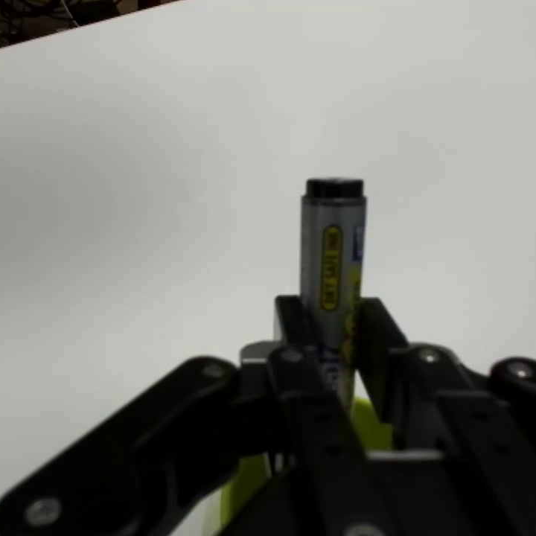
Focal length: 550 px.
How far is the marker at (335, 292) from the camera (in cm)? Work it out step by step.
True size ≈ 1.7 cm
Edges: (300, 291), (359, 294)
Size in pixels = √((359 - 300)² + (294 - 291)²) = 59 px
Depth = focal length × true size / size in pixels = 550 × 1.7 / 59 = 15.8 cm
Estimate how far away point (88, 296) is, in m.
0.32
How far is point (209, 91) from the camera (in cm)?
40.6
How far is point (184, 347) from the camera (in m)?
0.31
